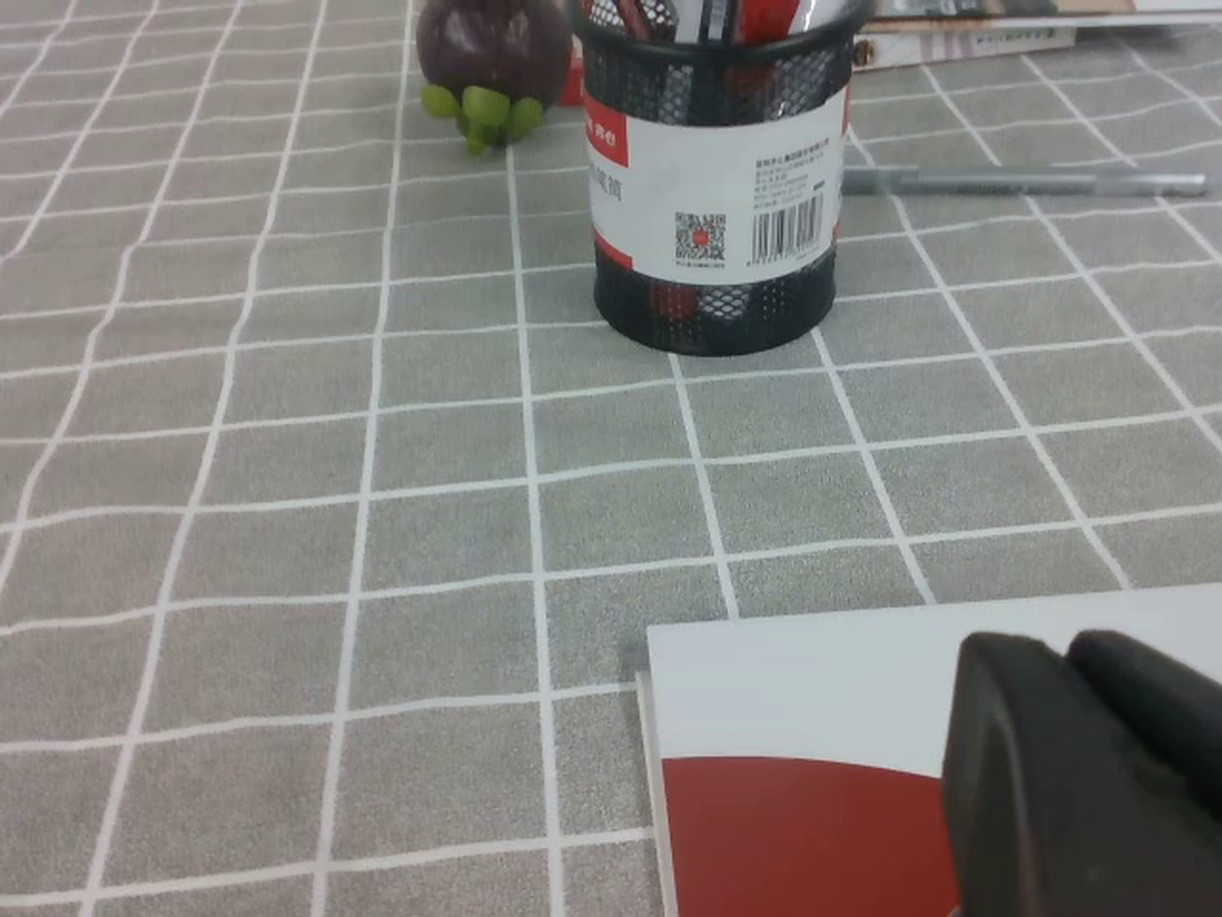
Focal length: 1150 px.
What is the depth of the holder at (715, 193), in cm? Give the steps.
Actual size ≈ 7.8 cm
Edges: (589, 178), (842, 178)
Size in the image = 842 - 589 = 253 px
Depth = focal length · actual size / size in the image = 1150 · 7.8 / 253 = 35.5 cm
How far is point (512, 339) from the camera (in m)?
0.388
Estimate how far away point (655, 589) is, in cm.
29.7
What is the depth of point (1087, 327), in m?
0.373
